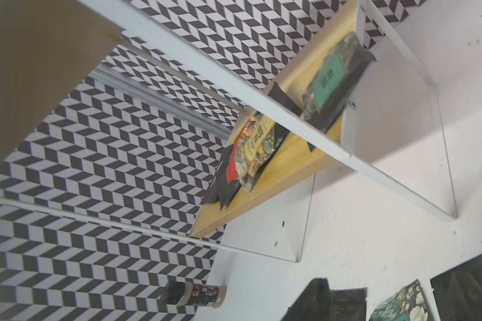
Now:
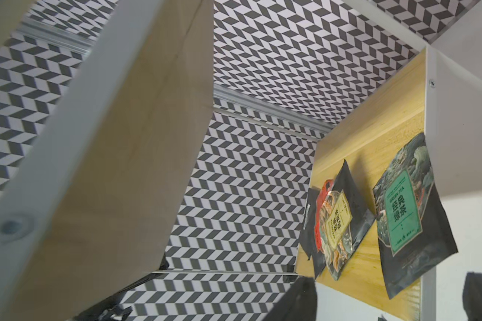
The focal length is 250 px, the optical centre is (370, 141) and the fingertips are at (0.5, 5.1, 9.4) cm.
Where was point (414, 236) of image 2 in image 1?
[339, 81]
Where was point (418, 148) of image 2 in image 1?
[348, 36]
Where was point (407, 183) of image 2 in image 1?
[336, 59]
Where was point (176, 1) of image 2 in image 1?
out of view
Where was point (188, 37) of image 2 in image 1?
out of view
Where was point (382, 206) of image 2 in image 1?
[311, 93]
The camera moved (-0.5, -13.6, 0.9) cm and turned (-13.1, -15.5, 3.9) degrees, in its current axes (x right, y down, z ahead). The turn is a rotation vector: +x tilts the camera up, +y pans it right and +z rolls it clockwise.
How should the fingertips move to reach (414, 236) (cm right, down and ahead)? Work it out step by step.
In image 1: (339, 81)
Lens distortion: small
With the camera's turn undone = (339, 81) rotated by (13.1, 15.5, -3.9) degrees = (401, 16)
Shift in y = 16 - 236 = -220 px
Pixels from centre = 16 - 141 = -125 px
Depth = (focal length * move down - pixels from centre * move ahead) / shift = (250 * (-13.6) - (-125) * 0.9) / (-220) = (-3400 - (-112.5)) / (-220) = -3287.5 / (-220) = 14.9 cm
Right of the camera: about 2.6 cm
Down from the camera: about 5.3 cm
From the fingertips = (right, down, depth) - fingertips = (2.6, 5.3, 14.9) - (0.5, 5.1, 9.4) = (2.1, 0.2, 5.5) cm
Between the fingers? no
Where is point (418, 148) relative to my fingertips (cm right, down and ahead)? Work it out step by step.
In image 1: (348, 36)
Lens distortion: small
With the camera's turn undone = (348, 36) rotated by (13.1, 15.5, -3.9) degrees = (408, -42)
Shift in y = -42 - 148 = -190 px
Pixels from centre = -42 - 141 = -183 px
Depth = (focal length * move down - pixels from centre * move ahead) / shift = (250 * (-13.6) - (-183) * 0.9) / (-190) = (-3400 - (-164.7)) / (-190) = -3235.3 / (-190) = 17.0 cm
Right of the camera = (x - centre x) * depth / focal length = (418 - 370) * 17.0 / 250 = 3.3 cm
Down from the camera = (y - centre y) * depth / focal length = (148 - 141) * 17.0 / 250 = 0.5 cm
From the fingertips = (right, down, depth) - fingertips = (3.3, 0.5, 17.0) - (0.5, 5.1, 9.4) = (2.8, -4.6, 7.6) cm
Between the fingers? no
